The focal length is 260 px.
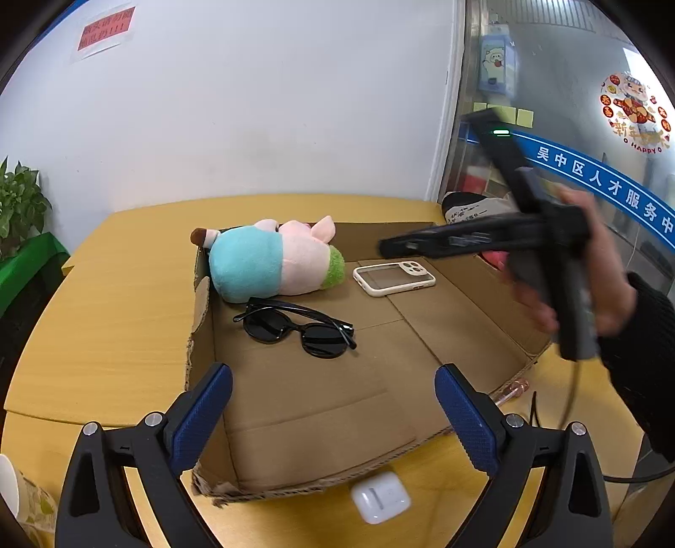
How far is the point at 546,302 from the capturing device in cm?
15.5

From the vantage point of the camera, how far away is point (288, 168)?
81.8 cm

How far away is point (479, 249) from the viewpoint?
0.477 ft

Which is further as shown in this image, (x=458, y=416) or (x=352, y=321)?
(x=352, y=321)

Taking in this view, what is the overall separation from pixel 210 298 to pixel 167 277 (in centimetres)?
13.3

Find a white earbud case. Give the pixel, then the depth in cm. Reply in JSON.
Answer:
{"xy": [380, 498], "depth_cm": 15.3}

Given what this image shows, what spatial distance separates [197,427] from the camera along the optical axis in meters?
0.073

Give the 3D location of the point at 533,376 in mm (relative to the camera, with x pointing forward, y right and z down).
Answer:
(294, 306, 131)

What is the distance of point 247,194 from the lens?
819 millimetres

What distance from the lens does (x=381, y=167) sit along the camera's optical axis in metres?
0.937

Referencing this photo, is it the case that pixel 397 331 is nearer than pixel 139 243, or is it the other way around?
pixel 397 331

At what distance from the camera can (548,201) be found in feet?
0.390

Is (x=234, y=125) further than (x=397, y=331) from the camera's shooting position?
Yes

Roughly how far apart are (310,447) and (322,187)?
0.878m

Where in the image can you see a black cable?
(570, 405)

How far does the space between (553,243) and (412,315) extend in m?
0.265

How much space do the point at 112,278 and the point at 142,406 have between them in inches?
11.84

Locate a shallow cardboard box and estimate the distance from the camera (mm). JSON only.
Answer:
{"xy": [317, 405], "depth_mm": 237}

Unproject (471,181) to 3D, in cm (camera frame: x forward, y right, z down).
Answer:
(100.4, 64.0, -51.0)

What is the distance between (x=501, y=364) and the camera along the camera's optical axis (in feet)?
1.007

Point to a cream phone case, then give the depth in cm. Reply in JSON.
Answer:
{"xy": [395, 276], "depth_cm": 45.5}
